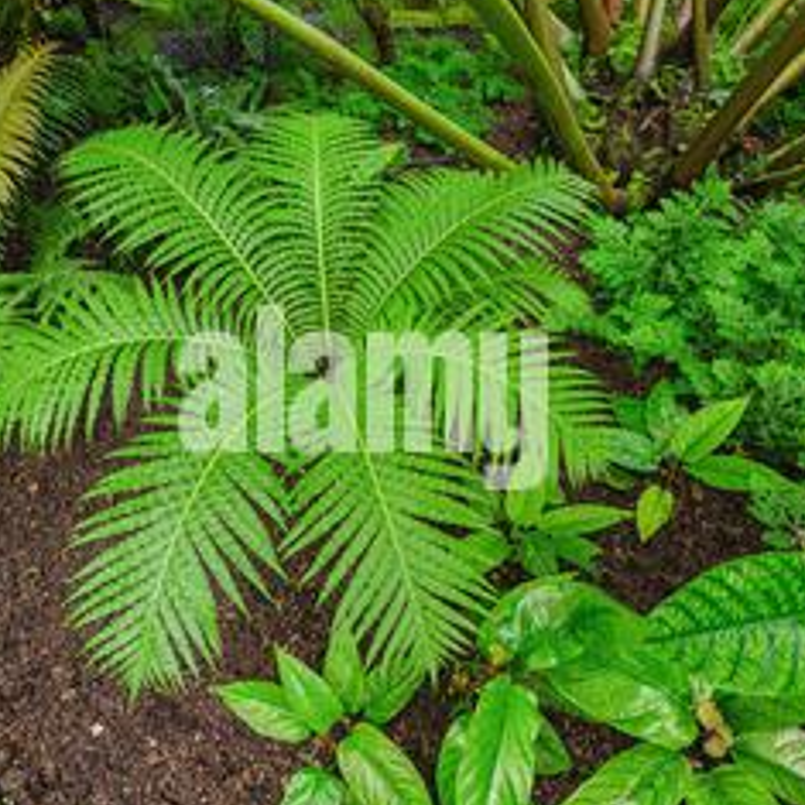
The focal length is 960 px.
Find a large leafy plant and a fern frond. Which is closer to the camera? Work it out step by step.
Large leafy plant: pixel (282, 296), depth ≈ 115.4 cm
Fern frond: pixel (172, 553), depth ≈ 87.2 cm
Depths: 87.2 < 115.4
Closer to the camera: fern frond
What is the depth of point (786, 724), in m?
0.861
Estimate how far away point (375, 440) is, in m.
0.958
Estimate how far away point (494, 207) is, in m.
1.091
